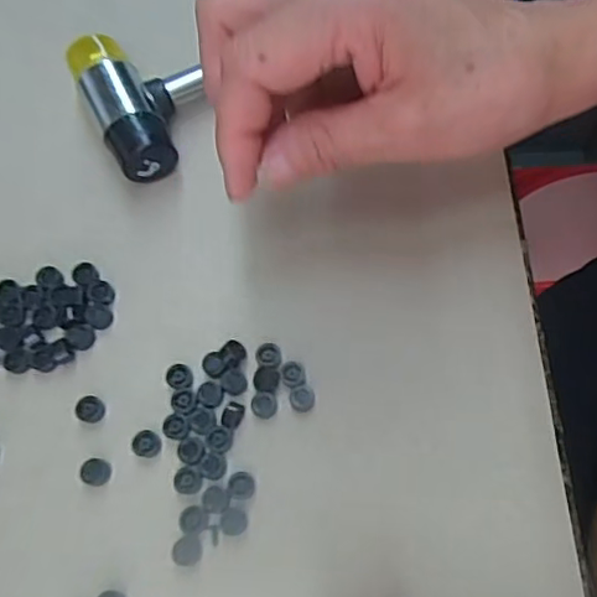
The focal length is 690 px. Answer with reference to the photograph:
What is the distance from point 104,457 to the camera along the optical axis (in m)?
0.257

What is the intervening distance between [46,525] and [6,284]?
0.091m

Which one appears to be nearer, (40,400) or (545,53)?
(545,53)

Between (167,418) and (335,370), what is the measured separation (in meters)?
0.061

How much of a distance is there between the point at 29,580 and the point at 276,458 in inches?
3.41

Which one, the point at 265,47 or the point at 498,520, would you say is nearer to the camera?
the point at 265,47

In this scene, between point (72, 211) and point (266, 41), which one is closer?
point (266, 41)

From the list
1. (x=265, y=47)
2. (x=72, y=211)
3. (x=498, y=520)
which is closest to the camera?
(x=265, y=47)

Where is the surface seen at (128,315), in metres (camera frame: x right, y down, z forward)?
(-0.062, 0.006, 0.277)

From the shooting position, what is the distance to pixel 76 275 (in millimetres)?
282

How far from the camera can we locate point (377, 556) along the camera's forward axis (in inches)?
9.17

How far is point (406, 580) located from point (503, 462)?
5.2 centimetres

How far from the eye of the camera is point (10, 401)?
0.883 ft

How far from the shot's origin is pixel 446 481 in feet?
0.783

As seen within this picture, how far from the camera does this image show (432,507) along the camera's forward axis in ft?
0.775

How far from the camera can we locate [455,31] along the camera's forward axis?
20.8 centimetres

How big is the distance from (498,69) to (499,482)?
14.0 cm

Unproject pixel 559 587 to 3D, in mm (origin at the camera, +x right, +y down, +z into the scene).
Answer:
(88, 97, 222)

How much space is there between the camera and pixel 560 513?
230 millimetres

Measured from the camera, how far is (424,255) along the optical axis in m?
0.275

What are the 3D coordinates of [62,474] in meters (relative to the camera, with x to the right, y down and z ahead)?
(-0.078, 0.061, 0.257)

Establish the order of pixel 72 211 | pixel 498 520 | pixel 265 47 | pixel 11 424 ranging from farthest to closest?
pixel 72 211 > pixel 11 424 > pixel 498 520 > pixel 265 47
